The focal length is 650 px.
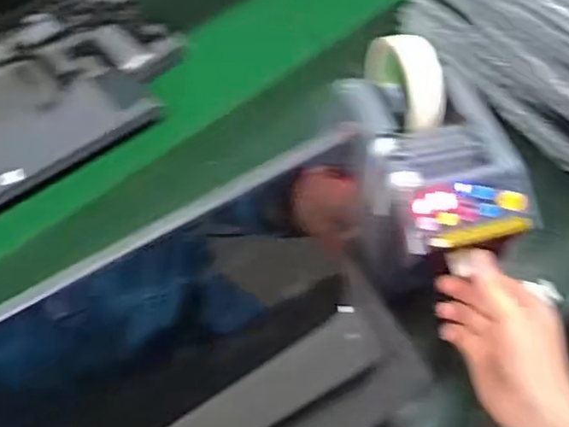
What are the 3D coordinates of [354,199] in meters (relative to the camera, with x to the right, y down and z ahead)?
(0.060, -0.012, 0.551)

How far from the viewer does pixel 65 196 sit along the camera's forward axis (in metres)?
0.64

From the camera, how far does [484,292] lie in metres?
0.49

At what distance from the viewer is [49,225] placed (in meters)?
0.63

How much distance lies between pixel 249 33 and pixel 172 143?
22.0cm

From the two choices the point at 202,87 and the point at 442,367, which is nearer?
the point at 442,367

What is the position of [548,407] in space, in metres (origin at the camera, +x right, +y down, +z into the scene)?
(0.184, 0.135, 0.447)

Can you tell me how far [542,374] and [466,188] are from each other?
14.9 cm

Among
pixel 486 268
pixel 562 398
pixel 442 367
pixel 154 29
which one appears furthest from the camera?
pixel 154 29

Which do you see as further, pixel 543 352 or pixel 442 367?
pixel 442 367

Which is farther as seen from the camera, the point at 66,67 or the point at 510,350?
the point at 66,67

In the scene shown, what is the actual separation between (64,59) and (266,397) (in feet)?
1.48

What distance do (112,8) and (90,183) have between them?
0.775 ft

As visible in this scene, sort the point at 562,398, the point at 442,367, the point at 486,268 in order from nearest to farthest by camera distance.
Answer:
the point at 562,398 < the point at 486,268 < the point at 442,367

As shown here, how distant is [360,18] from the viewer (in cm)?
76.4

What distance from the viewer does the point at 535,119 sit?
675 mm

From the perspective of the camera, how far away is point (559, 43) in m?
0.60

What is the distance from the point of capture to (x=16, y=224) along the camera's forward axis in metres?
0.62

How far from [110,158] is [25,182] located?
0.09m

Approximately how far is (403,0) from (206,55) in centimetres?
25.2

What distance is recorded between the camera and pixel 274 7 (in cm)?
82.3

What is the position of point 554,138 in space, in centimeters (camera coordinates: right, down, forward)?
(27.7, -7.6, 66.5)

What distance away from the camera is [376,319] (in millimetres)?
475
